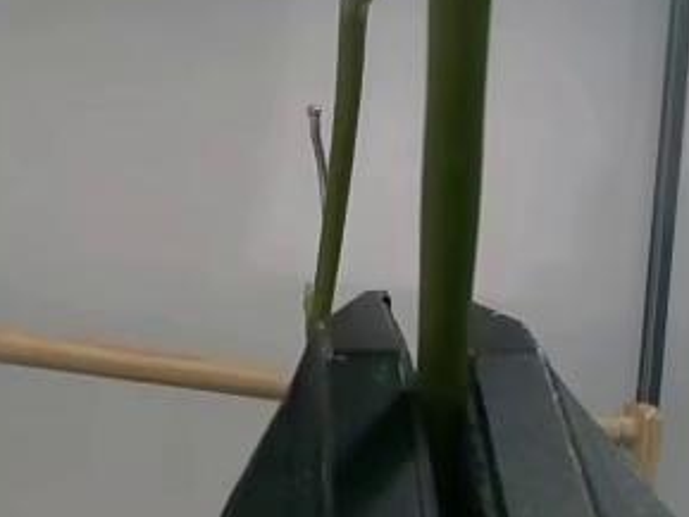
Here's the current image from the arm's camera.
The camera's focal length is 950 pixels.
whats closer to the camera the spot at 137,368 or the spot at 437,396
spot at 437,396
From the spot at 442,27, how far is the spot at 475,377 (m)? Just the number.
0.028
please estimate depth for the spot at 475,377
Report lengths in m. Just the number.
0.075
Find the depth of the spot at 597,468. Report lengths in m. Just the number.
0.070
Camera-to-spot at 442,27 range (m)? Just the number.
0.066
how far away is the spot at 535,494 from the camera in this shot
Report lengths in m. Just the number.
0.066
